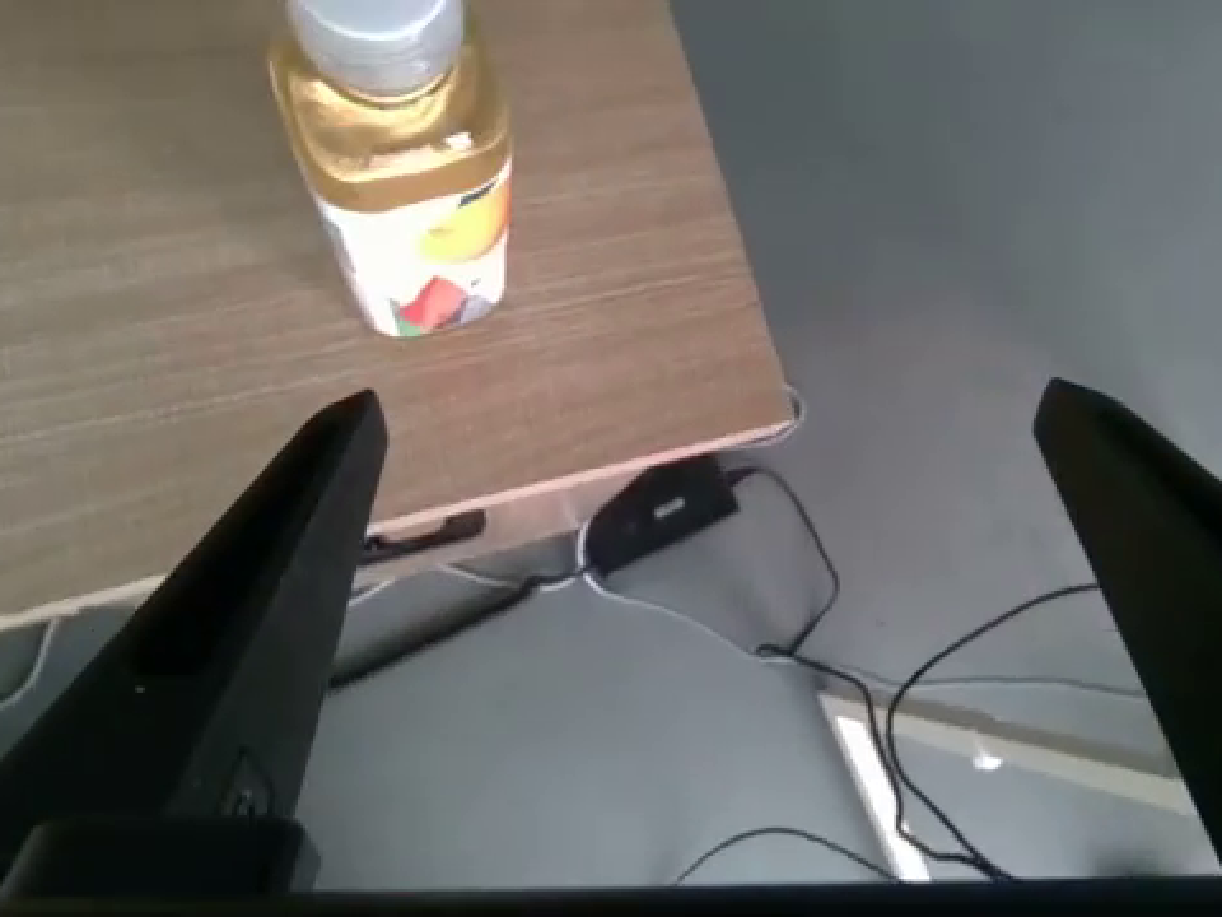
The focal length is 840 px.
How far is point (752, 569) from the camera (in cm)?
112.0
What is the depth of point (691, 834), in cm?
105.7
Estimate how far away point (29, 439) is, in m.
0.327
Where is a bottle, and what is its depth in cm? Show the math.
Pixel: (393, 105)
Endpoints: (310, 184), (508, 118)
Apparent span = √((508 - 310)² + (184 - 118)²) = 209 px
Physical span ≈ 5.9 cm
Distance = focal length · physical span / apparent span = 840 · 5.9 / 209 = 23.7 cm
